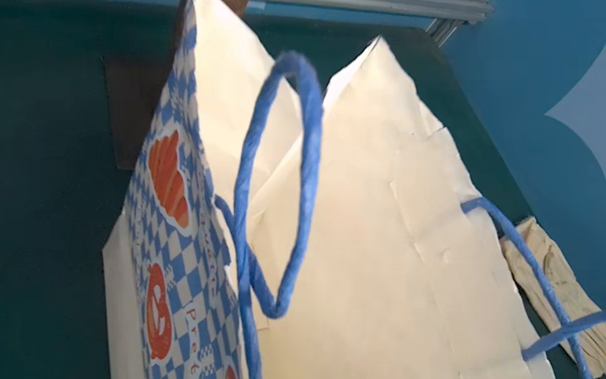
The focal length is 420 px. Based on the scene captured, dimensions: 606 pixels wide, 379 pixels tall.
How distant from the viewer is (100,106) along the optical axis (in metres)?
0.446

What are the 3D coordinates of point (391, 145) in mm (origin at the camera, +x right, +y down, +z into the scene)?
(57, -25, 275)

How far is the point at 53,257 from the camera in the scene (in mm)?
359

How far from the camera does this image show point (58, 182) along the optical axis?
0.390m

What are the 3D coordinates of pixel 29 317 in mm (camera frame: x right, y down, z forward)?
(-221, 97, 330)

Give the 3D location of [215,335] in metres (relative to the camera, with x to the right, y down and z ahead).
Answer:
(-0.035, 0.054, 0.162)

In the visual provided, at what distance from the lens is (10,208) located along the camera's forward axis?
1.187 feet

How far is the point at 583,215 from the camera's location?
2.346 ft

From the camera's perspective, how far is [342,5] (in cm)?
66.7

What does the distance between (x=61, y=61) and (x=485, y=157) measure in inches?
25.63

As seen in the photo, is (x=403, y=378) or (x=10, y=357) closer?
(x=403, y=378)

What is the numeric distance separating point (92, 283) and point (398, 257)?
0.875 feet

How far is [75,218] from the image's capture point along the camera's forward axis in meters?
0.382

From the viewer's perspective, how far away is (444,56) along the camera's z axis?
83.0cm

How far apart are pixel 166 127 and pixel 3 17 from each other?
363mm

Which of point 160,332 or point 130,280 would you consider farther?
point 130,280

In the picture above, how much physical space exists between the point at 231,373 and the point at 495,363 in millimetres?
155

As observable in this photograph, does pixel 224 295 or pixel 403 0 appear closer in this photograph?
pixel 224 295

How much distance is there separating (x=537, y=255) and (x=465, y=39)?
0.418 m

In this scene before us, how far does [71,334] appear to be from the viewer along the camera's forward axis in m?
0.338

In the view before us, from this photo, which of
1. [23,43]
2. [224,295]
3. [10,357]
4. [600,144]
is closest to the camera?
[224,295]

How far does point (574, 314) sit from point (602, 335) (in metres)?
0.074

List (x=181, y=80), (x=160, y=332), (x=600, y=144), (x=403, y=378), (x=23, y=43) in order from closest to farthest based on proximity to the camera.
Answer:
1. (x=181, y=80)
2. (x=160, y=332)
3. (x=403, y=378)
4. (x=23, y=43)
5. (x=600, y=144)
